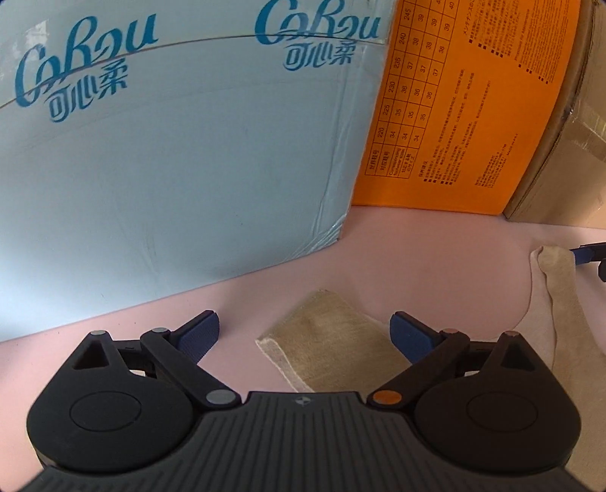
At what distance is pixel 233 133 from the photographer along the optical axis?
10.3 centimetres

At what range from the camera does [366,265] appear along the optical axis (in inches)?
7.62

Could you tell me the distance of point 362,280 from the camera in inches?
7.28

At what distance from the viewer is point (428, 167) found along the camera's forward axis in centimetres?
20.9

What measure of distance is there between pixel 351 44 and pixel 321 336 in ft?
0.472

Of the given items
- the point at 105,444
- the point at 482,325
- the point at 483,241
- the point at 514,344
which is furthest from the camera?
the point at 483,241

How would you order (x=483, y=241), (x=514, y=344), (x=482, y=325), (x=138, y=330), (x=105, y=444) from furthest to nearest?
(x=483, y=241) > (x=482, y=325) > (x=138, y=330) > (x=514, y=344) > (x=105, y=444)

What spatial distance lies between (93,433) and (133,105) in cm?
9.7

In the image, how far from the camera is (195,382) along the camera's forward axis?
0.064 m

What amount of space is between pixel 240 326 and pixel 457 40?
231mm

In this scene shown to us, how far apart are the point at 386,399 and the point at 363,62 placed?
124 mm

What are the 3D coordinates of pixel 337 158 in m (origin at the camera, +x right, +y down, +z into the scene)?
(0.017, -0.046, 0.139)

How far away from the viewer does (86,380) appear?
5.4 centimetres

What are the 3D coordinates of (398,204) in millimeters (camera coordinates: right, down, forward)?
(82, -38, 236)

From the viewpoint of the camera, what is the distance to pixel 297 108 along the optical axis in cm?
10.7

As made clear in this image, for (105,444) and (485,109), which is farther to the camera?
(485,109)

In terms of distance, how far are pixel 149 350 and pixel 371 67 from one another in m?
0.140

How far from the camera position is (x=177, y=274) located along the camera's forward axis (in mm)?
150

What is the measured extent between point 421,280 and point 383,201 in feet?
0.258

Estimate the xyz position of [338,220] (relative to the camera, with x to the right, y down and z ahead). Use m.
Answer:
(0.023, -0.018, 0.181)

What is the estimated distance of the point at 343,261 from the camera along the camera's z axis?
0.194 meters

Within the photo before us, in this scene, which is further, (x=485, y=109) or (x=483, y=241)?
(x=483, y=241)

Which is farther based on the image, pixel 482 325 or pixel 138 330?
pixel 482 325
